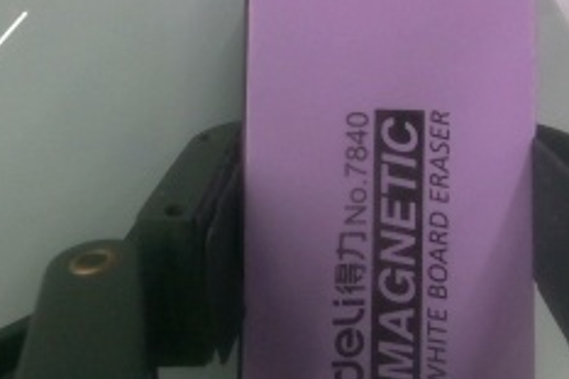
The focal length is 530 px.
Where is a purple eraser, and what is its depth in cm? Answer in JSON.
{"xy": [389, 130], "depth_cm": 7.8}
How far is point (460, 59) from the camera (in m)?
0.081
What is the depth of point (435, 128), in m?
0.079
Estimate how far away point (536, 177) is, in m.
0.082
